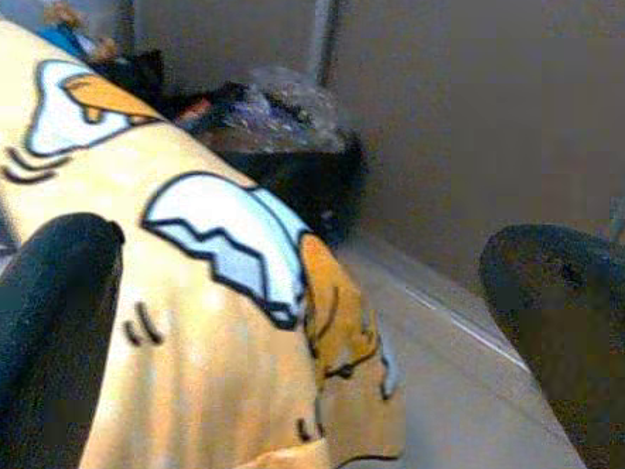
> Next, the distance between the spot at (68, 150) and the spot at (253, 102). (in meters) Use a full sentence.
The actual distance between the spot at (68, 150) and the spot at (253, 102) is close to 0.774 m.
> For the spot at (608, 392) and the spot at (51, 58), which is farther from the camera? Use a full sentence.
Comparing how far the spot at (608, 392) and the spot at (51, 58) are from the camera, the farther is the spot at (51, 58).
> Who's farther from the camera here, the spot at (546, 366) or the spot at (241, 252)? Use a full sentence.
Measured from the camera, the farther of the spot at (546, 366) and the spot at (241, 252) is the spot at (241, 252).
> Give me the range from the camera to the spot at (190, 425). (in meters) Use a full sentence.
The image puts the spot at (190, 425) at a depth of 0.337 m.
> what depth is the spot at (68, 150) at
(in meters) Use a full sentence.
Relative to the camera, the spot at (68, 150) sits at a depth of 0.386 m.
> How far away does the spot at (253, 102) sit from the point where this was shot in meters? Use a full sentence.
Measured from the camera, the spot at (253, 102) is 1.131 m away.
> dist the spot at (190, 425) to the spot at (51, 58) in meters? Use a full sentence.
The spot at (190, 425) and the spot at (51, 58) are 0.351 m apart.
